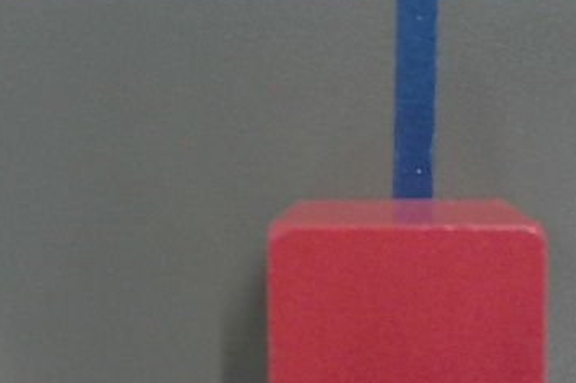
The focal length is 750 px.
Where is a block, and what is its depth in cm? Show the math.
Location: (406, 304)
Edge pixels: (270, 344), (544, 344)
Size in pixels = 544 - 270 = 274 px
Real size ~ 4.9 cm
Depth = focal length * real size / size in pixels = 750 * 4.9 / 274 = 13.4 cm
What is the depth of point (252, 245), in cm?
18.9
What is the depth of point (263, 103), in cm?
18.6
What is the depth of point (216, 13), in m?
0.18
